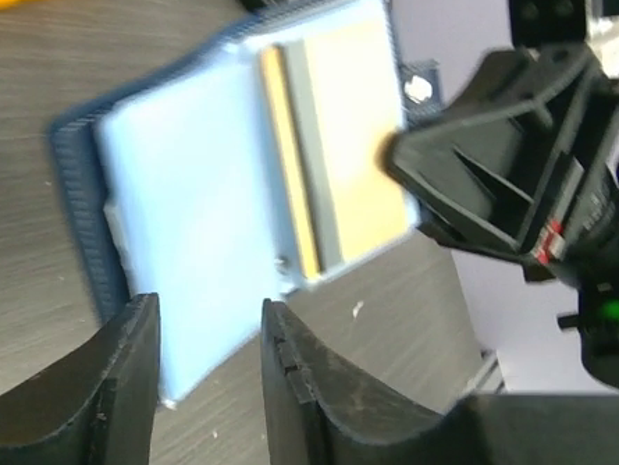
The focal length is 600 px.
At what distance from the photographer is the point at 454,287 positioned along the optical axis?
0.800 m

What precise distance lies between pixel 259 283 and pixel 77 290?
0.508ft

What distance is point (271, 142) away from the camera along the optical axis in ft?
0.676

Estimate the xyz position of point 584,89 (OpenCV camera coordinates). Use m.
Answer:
(0.121, -0.064, 0.288)

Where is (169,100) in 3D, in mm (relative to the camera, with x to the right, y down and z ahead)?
(-39, -36, 162)

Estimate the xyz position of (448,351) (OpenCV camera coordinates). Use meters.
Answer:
(0.159, 0.139, 0.734)

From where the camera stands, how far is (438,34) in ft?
2.646

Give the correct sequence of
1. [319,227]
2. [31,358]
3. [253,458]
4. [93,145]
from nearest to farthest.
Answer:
[93,145] → [319,227] → [31,358] → [253,458]

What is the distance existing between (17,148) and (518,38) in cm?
27.5

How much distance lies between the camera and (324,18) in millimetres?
212

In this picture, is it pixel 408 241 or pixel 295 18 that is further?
pixel 408 241

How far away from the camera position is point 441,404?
684mm

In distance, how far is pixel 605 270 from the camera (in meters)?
0.353

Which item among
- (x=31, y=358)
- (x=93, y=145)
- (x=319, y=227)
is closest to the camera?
(x=93, y=145)

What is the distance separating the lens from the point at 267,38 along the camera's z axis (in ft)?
0.653

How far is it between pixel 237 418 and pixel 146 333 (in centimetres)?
30.3

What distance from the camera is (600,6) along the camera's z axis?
31.4 centimetres

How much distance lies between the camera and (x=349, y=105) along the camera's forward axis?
224mm

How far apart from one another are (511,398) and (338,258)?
19.8 centimetres

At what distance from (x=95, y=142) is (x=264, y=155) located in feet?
0.222

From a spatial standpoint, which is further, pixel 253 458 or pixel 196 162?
pixel 253 458

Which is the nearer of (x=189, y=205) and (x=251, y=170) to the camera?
(x=189, y=205)

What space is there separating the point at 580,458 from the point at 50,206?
1.051 ft
